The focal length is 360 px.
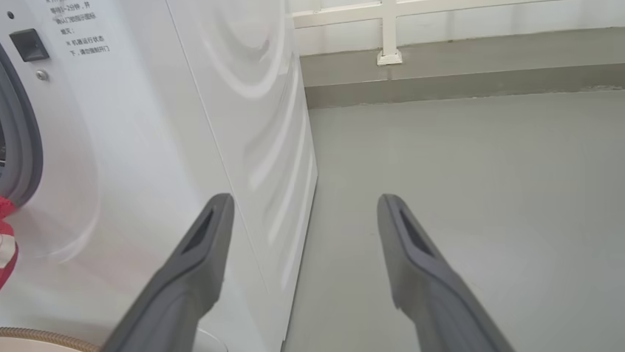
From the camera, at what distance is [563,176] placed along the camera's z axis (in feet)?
2.478

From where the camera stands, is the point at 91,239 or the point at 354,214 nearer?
the point at 91,239

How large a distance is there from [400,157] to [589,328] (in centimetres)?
48.7

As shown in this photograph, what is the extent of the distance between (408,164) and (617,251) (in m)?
0.403

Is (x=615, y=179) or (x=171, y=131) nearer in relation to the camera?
(x=171, y=131)

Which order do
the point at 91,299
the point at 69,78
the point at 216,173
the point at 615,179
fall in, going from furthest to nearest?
the point at 615,179 > the point at 91,299 > the point at 216,173 > the point at 69,78

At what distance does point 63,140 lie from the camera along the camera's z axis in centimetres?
29.9

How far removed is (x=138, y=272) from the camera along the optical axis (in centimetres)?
37.3

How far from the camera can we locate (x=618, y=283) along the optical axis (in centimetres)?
55.1

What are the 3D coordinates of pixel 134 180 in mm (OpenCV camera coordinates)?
(-148, 4, 290)

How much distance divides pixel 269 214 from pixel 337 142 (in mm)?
524

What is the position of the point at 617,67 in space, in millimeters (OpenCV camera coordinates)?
(788, -281, 957)

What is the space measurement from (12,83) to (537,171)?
872 millimetres

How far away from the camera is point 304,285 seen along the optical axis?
62.1cm

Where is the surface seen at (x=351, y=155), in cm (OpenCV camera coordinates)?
(9.2, -5.1, 90.9)

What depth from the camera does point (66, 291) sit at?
0.421 meters

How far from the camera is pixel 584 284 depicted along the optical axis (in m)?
0.558

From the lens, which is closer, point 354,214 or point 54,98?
point 54,98

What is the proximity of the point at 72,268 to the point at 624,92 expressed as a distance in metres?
1.274

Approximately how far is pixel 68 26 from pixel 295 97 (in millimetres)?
447

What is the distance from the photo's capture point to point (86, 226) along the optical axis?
0.347m

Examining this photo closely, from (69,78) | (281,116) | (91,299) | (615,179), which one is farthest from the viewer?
(615,179)

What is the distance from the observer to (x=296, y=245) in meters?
0.621
